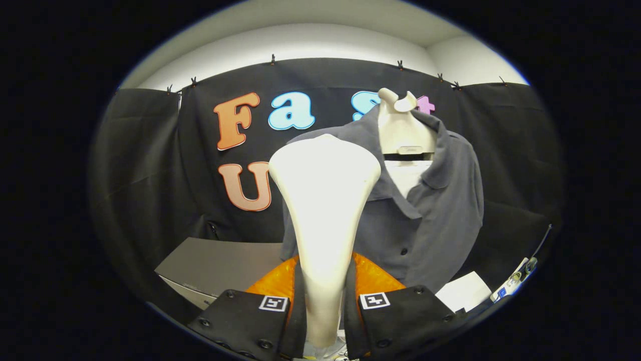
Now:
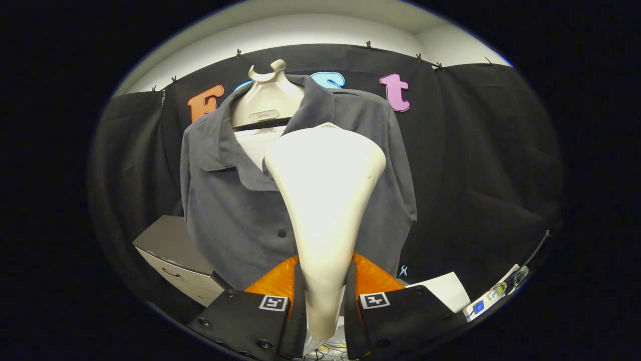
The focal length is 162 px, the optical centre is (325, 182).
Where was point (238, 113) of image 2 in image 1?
[378, 139]
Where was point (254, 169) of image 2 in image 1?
[407, 200]
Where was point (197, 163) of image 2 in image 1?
hidden
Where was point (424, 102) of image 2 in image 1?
[447, 123]
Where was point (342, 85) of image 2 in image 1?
hidden
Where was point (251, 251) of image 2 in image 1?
hidden
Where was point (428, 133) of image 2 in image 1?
hidden
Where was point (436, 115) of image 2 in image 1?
hidden
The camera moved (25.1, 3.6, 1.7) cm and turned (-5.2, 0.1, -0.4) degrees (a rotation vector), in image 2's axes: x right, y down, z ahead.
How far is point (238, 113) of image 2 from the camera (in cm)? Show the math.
In image 1: (378, 139)
Lens distortion: too large to triangulate
Estimated depth ≈ 23.7 cm
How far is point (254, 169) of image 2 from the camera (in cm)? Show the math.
In image 1: (407, 200)
Lens distortion: too large to triangulate
Estimated depth ≈ 23.5 cm
